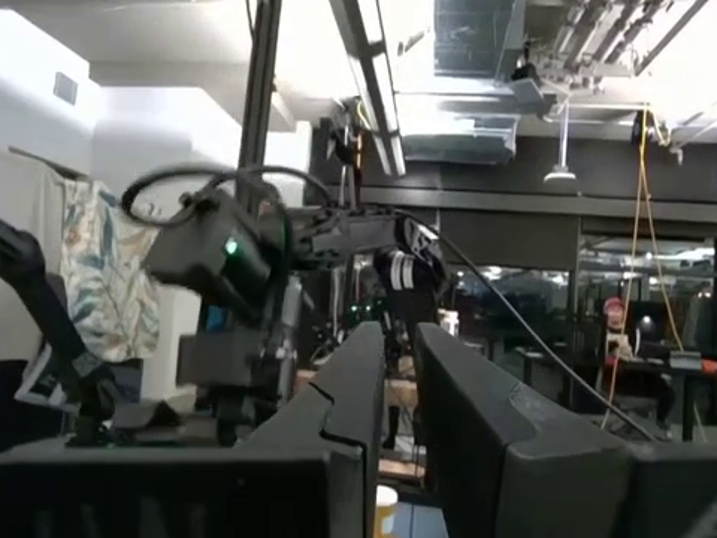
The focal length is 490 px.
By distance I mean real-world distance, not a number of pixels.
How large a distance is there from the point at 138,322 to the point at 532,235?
3483 millimetres

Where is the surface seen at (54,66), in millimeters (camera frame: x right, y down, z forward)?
(-2230, -1485, 3559)

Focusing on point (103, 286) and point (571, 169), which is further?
point (571, 169)

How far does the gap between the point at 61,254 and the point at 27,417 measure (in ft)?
3.33

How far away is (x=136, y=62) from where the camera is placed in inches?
150.89

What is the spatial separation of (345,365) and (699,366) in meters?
4.97

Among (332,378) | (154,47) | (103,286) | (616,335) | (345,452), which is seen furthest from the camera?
(616,335)

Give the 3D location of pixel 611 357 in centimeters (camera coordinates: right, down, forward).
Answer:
(224.8, 78.9, 427.8)

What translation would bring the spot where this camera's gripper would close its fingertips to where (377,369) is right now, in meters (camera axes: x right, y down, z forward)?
(-0.009, -0.001, -0.027)

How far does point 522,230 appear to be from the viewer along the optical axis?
4636 millimetres

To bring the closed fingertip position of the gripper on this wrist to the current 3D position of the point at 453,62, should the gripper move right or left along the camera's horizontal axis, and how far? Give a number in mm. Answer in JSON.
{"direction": "right", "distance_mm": 651}

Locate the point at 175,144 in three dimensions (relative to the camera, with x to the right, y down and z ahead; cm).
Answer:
(-144.9, -98.9, 386.2)

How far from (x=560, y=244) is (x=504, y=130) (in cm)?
123.2

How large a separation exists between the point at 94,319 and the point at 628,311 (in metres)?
4.38

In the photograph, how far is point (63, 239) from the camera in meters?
2.85

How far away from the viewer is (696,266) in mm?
4427

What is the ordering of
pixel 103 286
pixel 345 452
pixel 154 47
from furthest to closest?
pixel 154 47 > pixel 103 286 > pixel 345 452

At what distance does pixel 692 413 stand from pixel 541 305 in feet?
5.13

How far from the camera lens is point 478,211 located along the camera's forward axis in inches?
184.56

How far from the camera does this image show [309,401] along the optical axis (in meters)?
0.07

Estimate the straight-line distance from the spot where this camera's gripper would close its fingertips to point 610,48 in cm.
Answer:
389.0

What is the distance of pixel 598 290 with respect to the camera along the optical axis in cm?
452.1

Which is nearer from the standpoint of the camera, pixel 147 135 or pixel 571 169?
pixel 147 135

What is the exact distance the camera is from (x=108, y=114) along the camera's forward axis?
3942 mm

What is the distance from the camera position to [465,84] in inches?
142.80

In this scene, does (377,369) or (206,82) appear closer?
(377,369)

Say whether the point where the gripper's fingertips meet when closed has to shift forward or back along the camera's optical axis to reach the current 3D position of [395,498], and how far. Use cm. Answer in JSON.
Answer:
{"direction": "forward", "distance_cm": 50.3}
